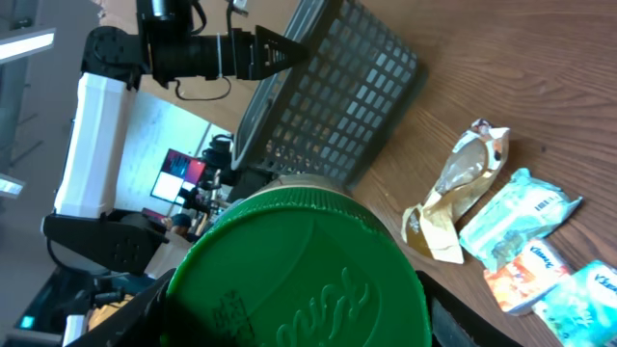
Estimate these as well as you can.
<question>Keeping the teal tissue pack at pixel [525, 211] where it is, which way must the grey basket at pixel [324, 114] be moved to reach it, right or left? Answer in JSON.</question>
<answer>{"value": "right"}</answer>
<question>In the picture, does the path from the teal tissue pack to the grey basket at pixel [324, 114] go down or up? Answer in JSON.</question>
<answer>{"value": "up"}</answer>
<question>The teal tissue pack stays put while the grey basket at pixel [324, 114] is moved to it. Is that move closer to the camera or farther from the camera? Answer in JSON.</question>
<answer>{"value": "closer"}</answer>
